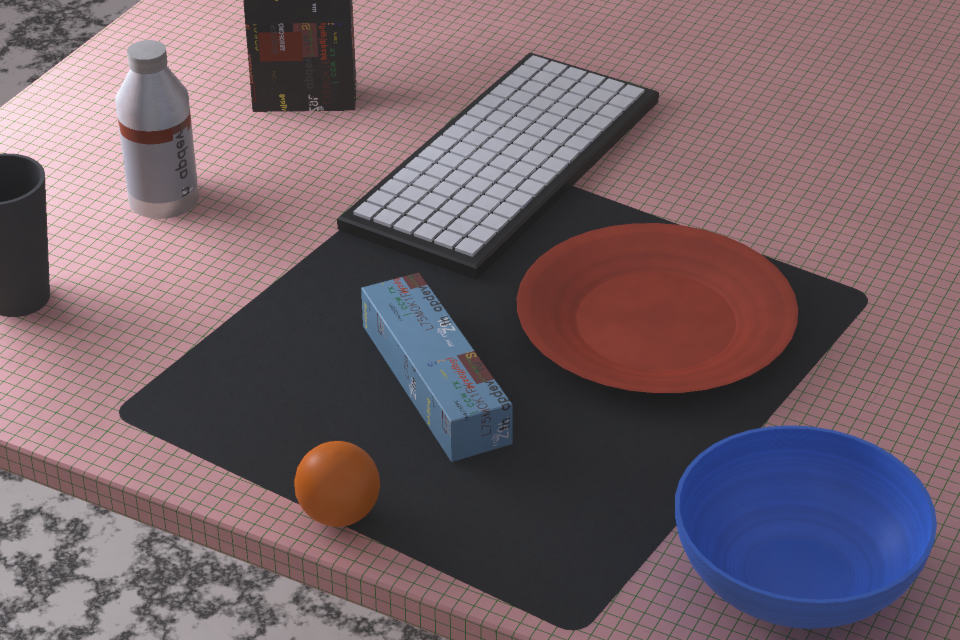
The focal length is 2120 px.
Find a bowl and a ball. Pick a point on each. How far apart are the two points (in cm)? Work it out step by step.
Bowl: pixel (804, 525), depth ≈ 141.1 cm
Ball: pixel (337, 483), depth ≈ 138.4 cm
Gap across the image ≈ 31.0 cm
Depth gap = 141.1 − 138.4 = 2.7 cm
Total distance = √(gap across the image² + depth gap²) = √(31.0² + 2.7²) = 31.1 cm
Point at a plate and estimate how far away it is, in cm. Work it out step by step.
Pixel: (657, 308)
Edge pixels: (517, 308), (797, 308)
Apparent span = 797 − 517 = 280 px
True span ≈ 20.8 cm
Distance = focal length × true span / apparent span = 2120 × 20.8 / 280 = 157.5 cm
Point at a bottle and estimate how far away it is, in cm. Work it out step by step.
Pixel: (156, 135)
Edge pixels: (145, 40), (166, 217)
Apparent span = √((166 − 145)² + (217 − 40)²) = 178 px
True span ≈ 14.6 cm
Distance = focal length × true span / apparent span = 2120 × 14.6 / 178 = 173.9 cm
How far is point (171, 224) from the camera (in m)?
1.701
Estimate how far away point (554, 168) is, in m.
1.731
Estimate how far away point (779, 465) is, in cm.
141.7
